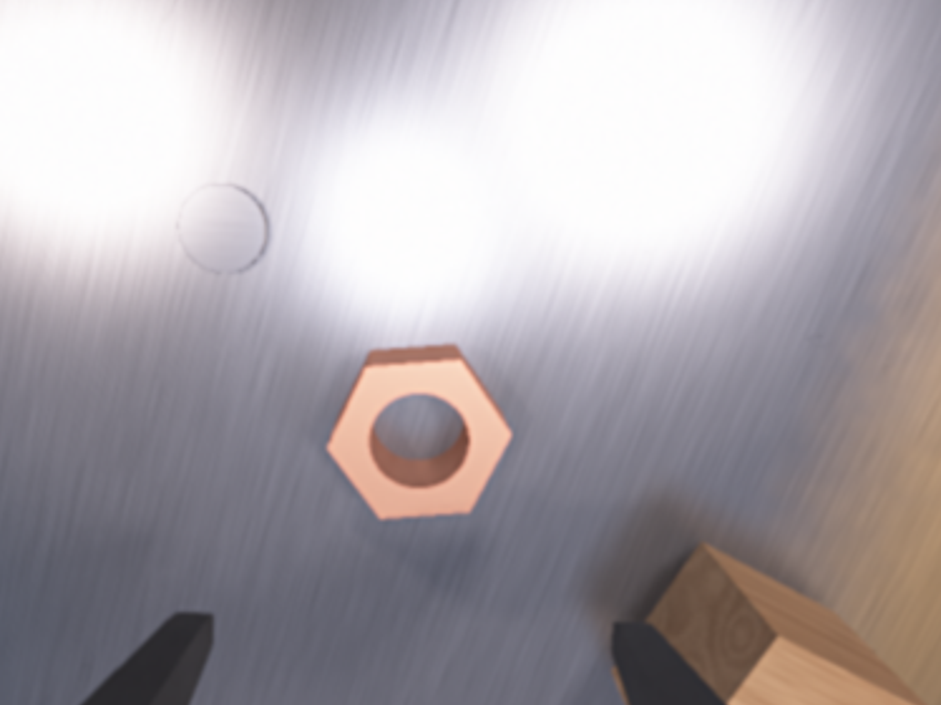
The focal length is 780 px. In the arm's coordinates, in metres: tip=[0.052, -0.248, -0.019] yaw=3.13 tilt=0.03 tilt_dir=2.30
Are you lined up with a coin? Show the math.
Coin: at (222, 227)
Where the gripper would land: (411, 493)
Error right in the picture ≈ -0.040 m
Error up in the picture ≈ 0.059 m
Picture right, in the arm's axes = (cos(yaw), sin(yaw)) = (cos(3.13), sin(3.13)) = (-1.000, 0.012)
Picture up, in the arm's axes = (-sin(yaw), cos(yaw)) = (-0.012, -1.000)
Move = error right · picture right + error up · picture up = -0.040 · (-1.000, 0.012) + 0.059 · (-0.012, -1.000) = (0.039, -0.059) m
Goal = tip + move = (0.052, -0.248) + (0.039, -0.059) = (0.091, -0.307) m
Length of the move = √(0.039² + (-0.059)²) = 0.071 m
Lined up (within 0.02 m)? 0.071 ≥ 0.02, so no
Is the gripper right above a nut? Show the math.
Nut: at (426, 477)
Where the gripper would land: (411, 493)
Error right in the picture ≈ 0.003 m
Error up in the picture ≈ 0.008 m
Picture right, in the arm's axes = (cos(yaw), sin(yaw)) = (cos(3.13), sin(3.13)) = (-1.000, 0.012)
Picture up, in the arm's axes = (-sin(yaw), cos(yaw)) = (-0.012, -1.000)
Move = error right · picture right + error up · picture up = 0.003 · (-1.000, 0.012) + 0.008 · (-0.012, -1.000) = (-0.003, -0.008) m
Goal = tip + move = (0.052, -0.248) + (-0.003, -0.008) = (0.049, -0.256) m
Length of the move = √((-0.003)² + (-0.008)²) = 0.009 m
Lined up (within 0.02 m)? 0.009 < 0.02, so yes
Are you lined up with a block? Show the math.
Block: at (796, 681)
Where the gripper would land: (411, 493)
Error right in the picture ≈ 0.073 m
Error up in the picture ≈ -0.021 m
Picture right, in the arm's axes = (cos(yaw), sin(yaw)) = (cos(3.13), sin(3.13)) = (-1.000, 0.012)
Picture up, in the arm's axes = (-sin(yaw), cos(yaw)) = (-0.012, -1.000)
Move = error right · picture right + error up · picture up = 0.073 · (-1.000, 0.012) + (-0.021) · (-0.012, -1.000) = (-0.073, 0.022) m
Goal = tip + move = (0.052, -0.248) + (-0.073, 0.022) = (-0.021, -0.226) m
Length of the move = √((-0.073)² + 0.022²) = 0.076 m
Lined up (within 0.02 m)? 0.076 ≥ 0.02, so no
